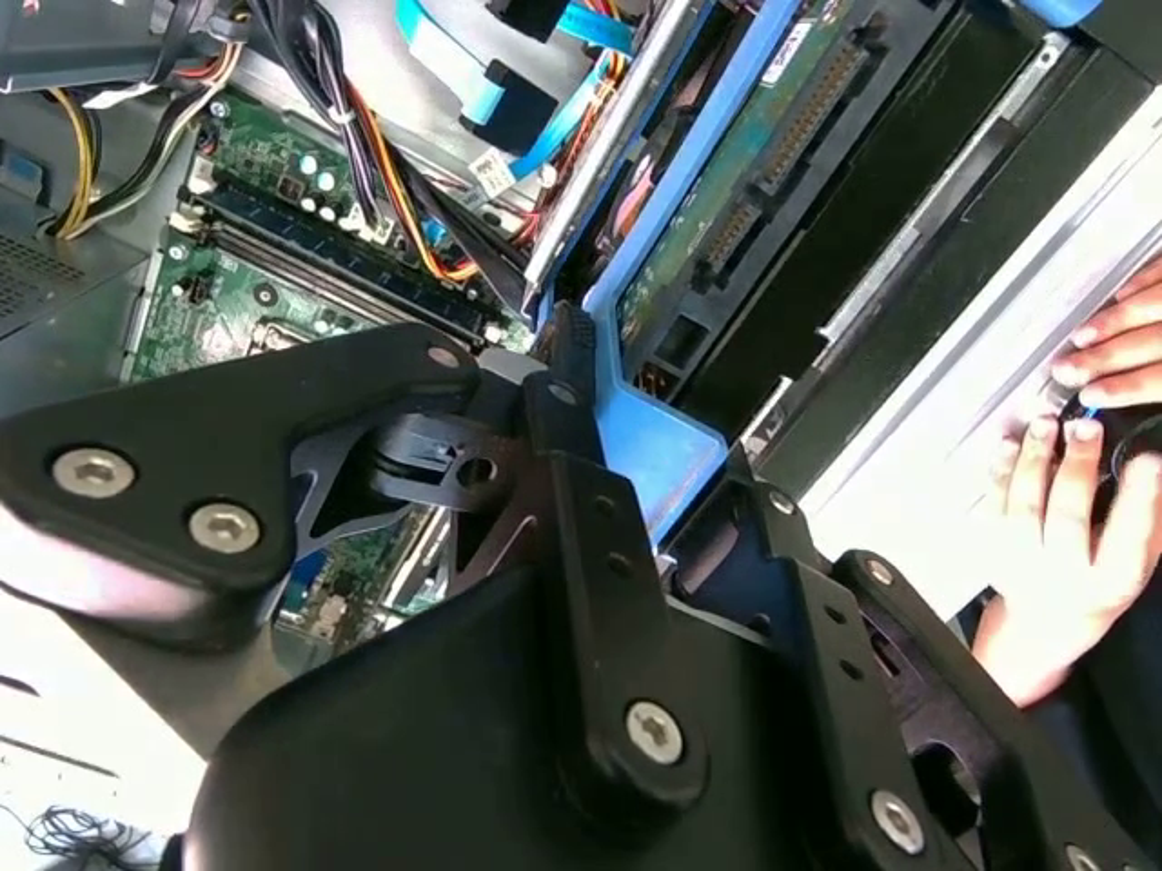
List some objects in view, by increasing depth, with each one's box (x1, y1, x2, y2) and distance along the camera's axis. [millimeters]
blue ribbon cable: [585, 0, 801, 544], 132 mm
green circuit board: [617, 0, 853, 345], 134 mm
black cable bundle: [249, 0, 379, 225], 243 mm
blue ribbon cable: [510, 56, 608, 181], 266 mm
black cable bundle: [398, 156, 528, 318], 281 mm
black cable bundle: [82, 105, 103, 178], 288 mm
black cable bundle: [89, 93, 200, 218], 305 mm
green circuit board: [200, 91, 394, 245], 317 mm
black cable bundle: [1109, 414, 1162, 481], 353 mm

